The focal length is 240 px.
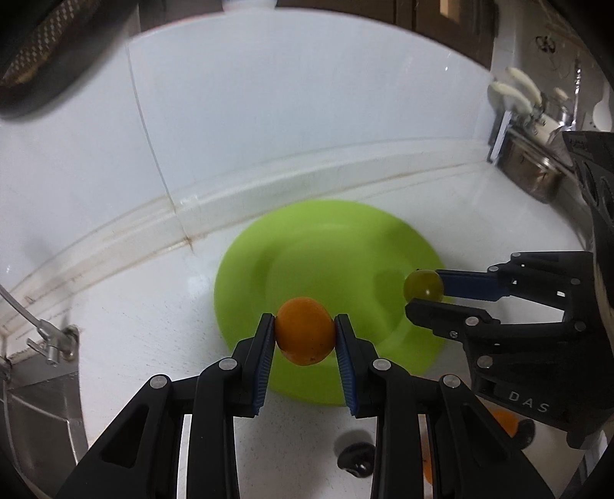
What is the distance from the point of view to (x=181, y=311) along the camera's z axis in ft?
0.67

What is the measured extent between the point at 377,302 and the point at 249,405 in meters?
0.17

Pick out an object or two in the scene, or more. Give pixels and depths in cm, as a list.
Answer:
- small round orange tomato (304, 332): 9.8 cm
- white counter (153, 326): 19.2 cm
- round lime-green plastic plate (307, 245): 24.6 cm

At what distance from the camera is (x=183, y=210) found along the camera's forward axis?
0.781ft

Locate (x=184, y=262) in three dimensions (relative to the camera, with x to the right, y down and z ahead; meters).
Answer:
(-0.136, 0.002, 0.243)

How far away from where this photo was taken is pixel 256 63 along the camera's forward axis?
16.7cm

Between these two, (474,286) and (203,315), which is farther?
(203,315)

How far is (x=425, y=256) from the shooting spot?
0.721 ft

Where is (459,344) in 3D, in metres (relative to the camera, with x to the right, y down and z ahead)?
(0.143, 0.078, 0.174)

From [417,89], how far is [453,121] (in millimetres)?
144

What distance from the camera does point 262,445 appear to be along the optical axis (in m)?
0.13

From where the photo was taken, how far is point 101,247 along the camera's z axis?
206 millimetres

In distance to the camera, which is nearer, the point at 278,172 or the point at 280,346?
the point at 280,346

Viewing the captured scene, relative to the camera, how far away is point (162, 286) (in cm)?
22.3

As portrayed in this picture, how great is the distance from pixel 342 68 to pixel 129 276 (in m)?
0.35

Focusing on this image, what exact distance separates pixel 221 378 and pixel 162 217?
0.758ft

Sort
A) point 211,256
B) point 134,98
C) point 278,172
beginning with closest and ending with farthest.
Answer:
point 134,98 < point 211,256 < point 278,172

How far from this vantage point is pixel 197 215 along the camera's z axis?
250 millimetres
